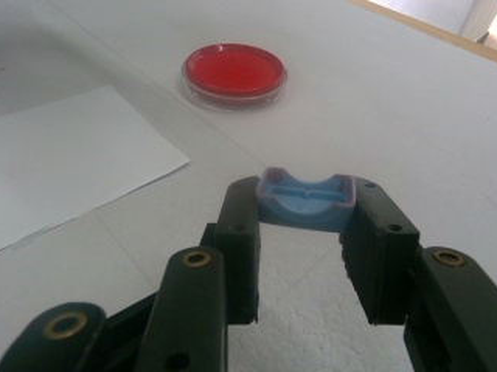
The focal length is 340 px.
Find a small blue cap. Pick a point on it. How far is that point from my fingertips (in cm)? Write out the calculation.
Where the fingertips would meet: at (298, 205), depth ≈ 11.2 cm
Small blue cap: at (306, 200), depth ≈ 8.0 cm
Forward = object depth - fingertip depth = 8.0 - 11.2 = -3.2 cm
Right of the fingertips ≈ 0.0 cm
Down from the fingertips ≈ -0.3 cm
Distance = sqrt(forward^2 + right^2 + down^2) = sqrt((-3.2)^2 + 0.0^2 + (-0.3)^2) = 3.2 cm
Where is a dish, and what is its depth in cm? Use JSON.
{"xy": [233, 75], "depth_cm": 25.2}
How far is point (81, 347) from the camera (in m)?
0.046
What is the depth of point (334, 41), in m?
0.339
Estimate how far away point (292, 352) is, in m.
0.133
